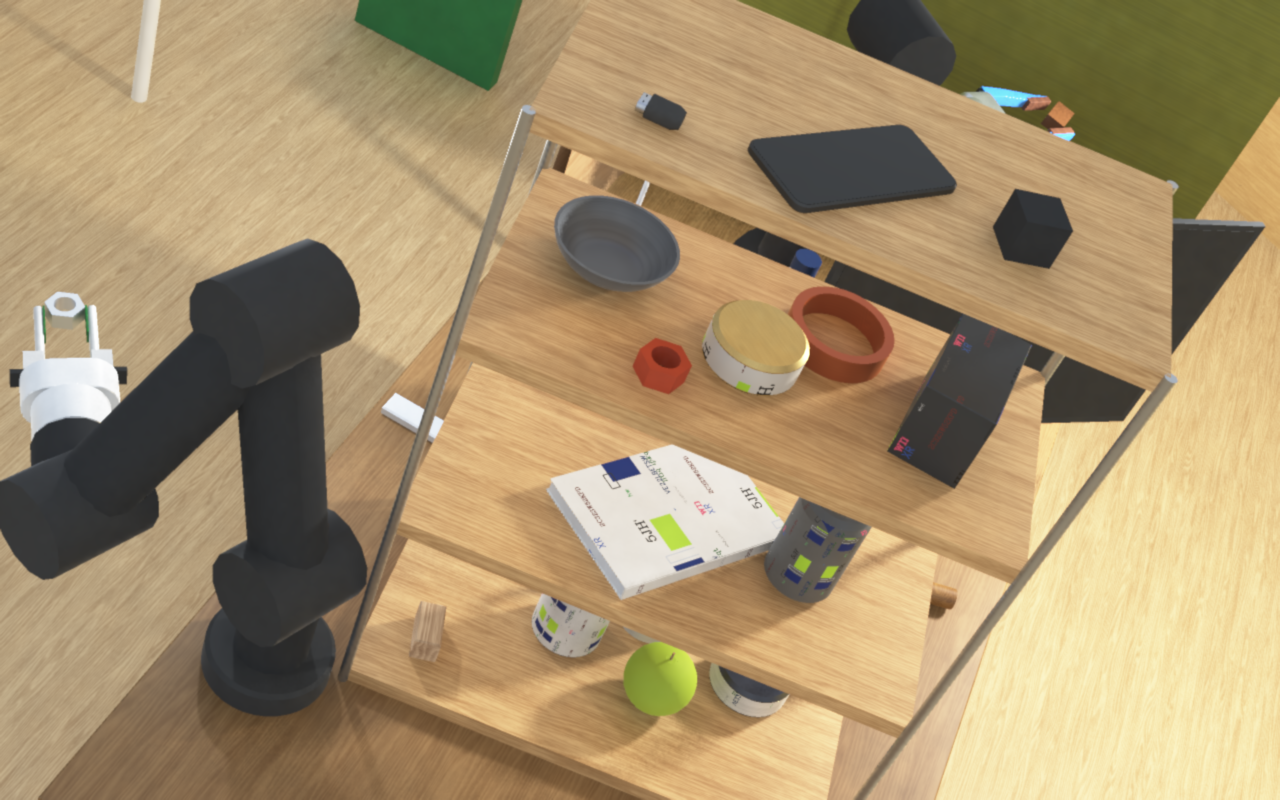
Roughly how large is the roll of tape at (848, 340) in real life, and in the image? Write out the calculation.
Real size ≈ 9.2 cm
Edges: (789, 310), (886, 359)
Apparent size = √((886 - 789)² + (359 - 310)²) = 109 px
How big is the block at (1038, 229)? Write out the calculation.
Real size ≈ 5.5 cm
Edges: (996, 221), (1069, 236)
Apparent size = √((1069 - 996)² + (236 - 221)²) = 75 px
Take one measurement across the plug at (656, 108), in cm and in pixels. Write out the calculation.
Real size ≈ 3.5 cm
Edges: (638, 100), (682, 121)
Apparent size = √((682 - 638)² + (121 - 100)²) = 49 px
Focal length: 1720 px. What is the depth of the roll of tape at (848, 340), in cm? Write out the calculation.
Depth = focal length · real size / apparent size = 1720 · 9.2 / 109 = 145.2 cm
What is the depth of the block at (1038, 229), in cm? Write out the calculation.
Depth = focal length · real size / apparent size = 1720 · 5.5 / 75 = 126.1 cm
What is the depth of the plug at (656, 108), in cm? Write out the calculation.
Depth = focal length · real size / apparent size = 1720 · 3.5 / 49 = 122.9 cm
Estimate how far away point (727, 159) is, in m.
1.235
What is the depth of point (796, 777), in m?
1.729
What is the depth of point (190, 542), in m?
2.483
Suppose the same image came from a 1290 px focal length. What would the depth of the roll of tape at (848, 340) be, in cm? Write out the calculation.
Depth = focal length · real size / apparent size = 1290 · 9.2 / 109 = 108.9 cm
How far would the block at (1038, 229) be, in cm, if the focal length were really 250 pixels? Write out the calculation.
Depth = focal length · real size / apparent size = 250 · 5.5 / 75 = 18.3 cm
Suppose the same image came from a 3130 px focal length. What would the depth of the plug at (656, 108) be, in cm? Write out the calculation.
Depth = focal length · real size / apparent size = 3130 · 3.5 / 49 = 223.6 cm
